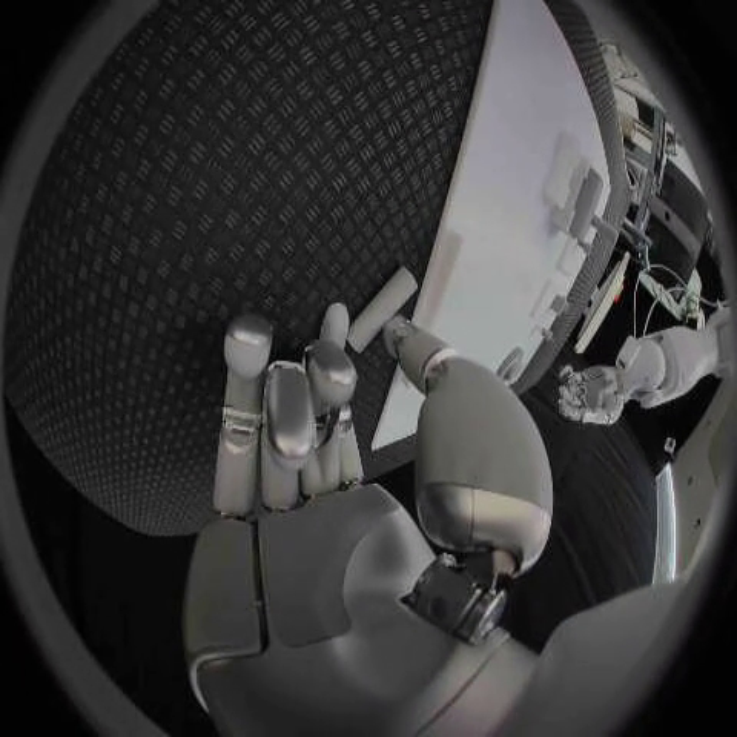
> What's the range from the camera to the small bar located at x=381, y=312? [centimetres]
Somewhere near 12.0 centimetres.
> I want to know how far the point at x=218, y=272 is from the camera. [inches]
Depth: 3.1 inches.
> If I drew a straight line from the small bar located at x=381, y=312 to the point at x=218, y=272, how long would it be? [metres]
I get 0.089 metres.
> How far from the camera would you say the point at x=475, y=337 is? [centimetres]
It's 19.6 centimetres away.
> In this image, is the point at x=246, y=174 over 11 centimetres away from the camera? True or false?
False
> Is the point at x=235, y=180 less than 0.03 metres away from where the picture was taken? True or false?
False
